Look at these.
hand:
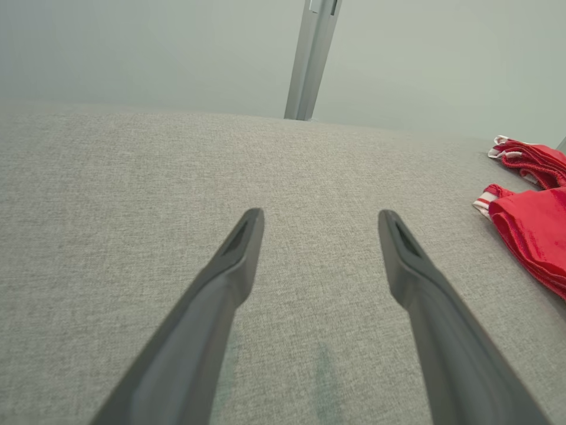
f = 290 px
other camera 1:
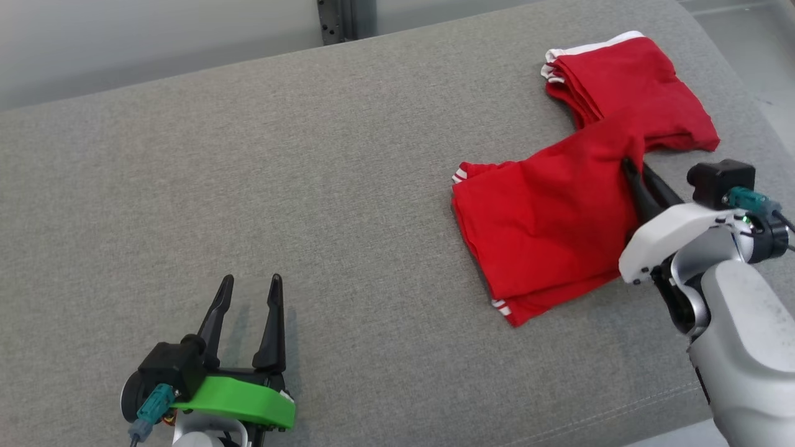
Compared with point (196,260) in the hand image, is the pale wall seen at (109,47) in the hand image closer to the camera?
No
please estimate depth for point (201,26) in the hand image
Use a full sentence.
Point (201,26) in the hand image lies at roughly 0.526 meters from the camera.
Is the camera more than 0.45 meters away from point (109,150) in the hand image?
No
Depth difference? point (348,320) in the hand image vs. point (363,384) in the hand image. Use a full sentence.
The additional distance from the camera to point (348,320) in the hand image, beyond point (363,384) in the hand image, is 0.022 meters.
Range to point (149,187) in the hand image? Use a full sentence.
Looking through the camera, point (149,187) in the hand image is about 0.215 meters away.
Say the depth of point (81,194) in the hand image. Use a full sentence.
Seen from the camera, point (81,194) in the hand image lies at a depth of 0.199 meters.
